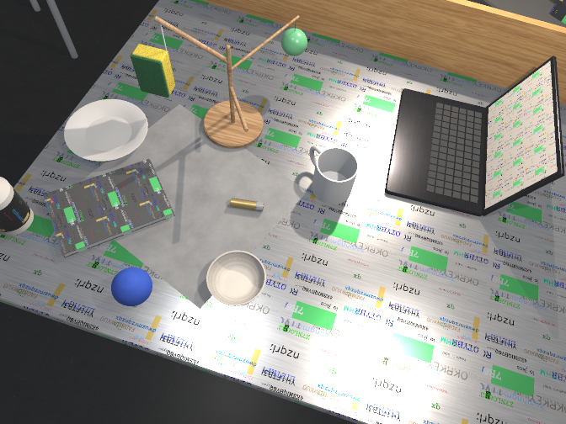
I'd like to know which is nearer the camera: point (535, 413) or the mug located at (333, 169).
Going with point (535, 413).

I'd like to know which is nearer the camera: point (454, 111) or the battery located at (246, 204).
Going with the battery located at (246, 204).

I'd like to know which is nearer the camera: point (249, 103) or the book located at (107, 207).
Going with the book located at (107, 207).

